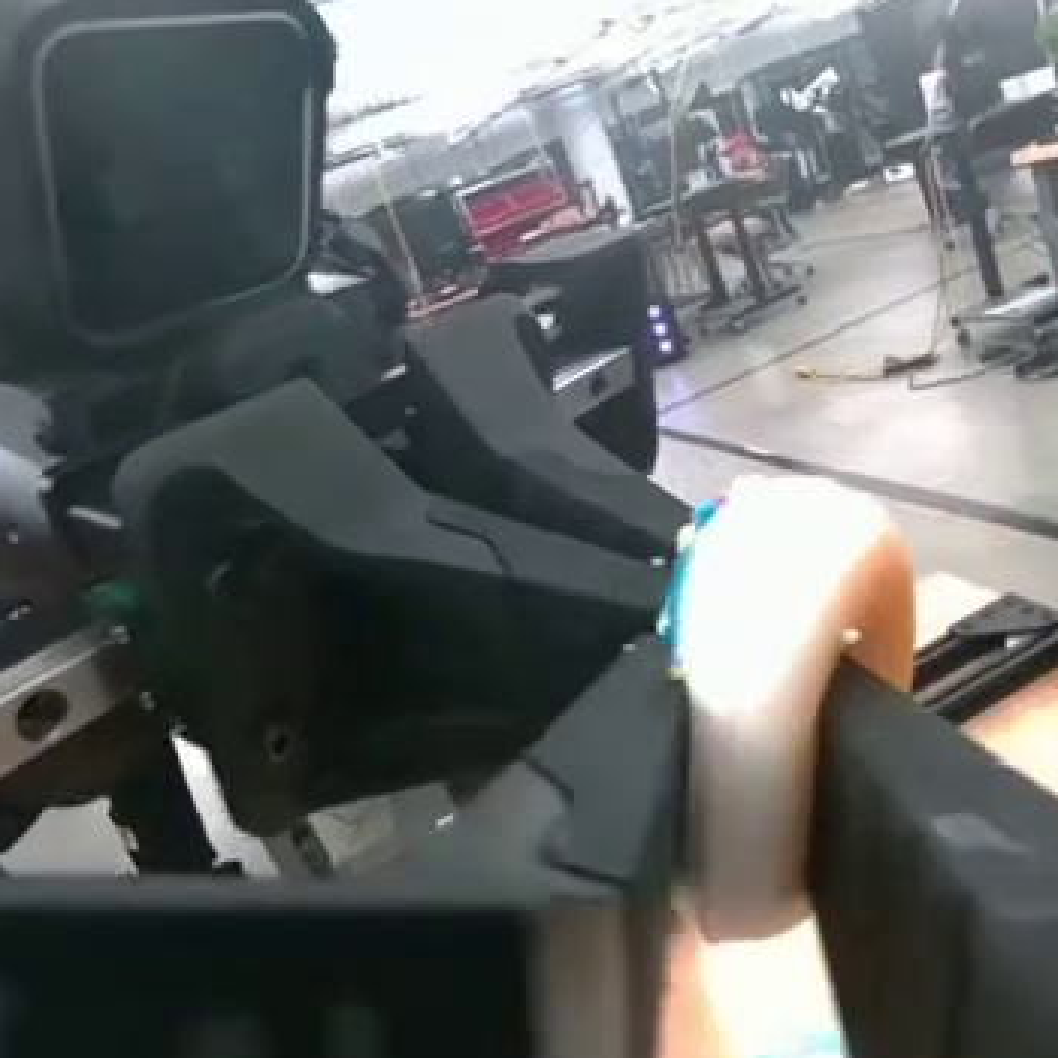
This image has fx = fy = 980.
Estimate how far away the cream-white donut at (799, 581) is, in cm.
9.6
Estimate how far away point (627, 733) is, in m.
0.082
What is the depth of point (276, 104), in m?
0.153
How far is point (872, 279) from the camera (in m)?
5.598
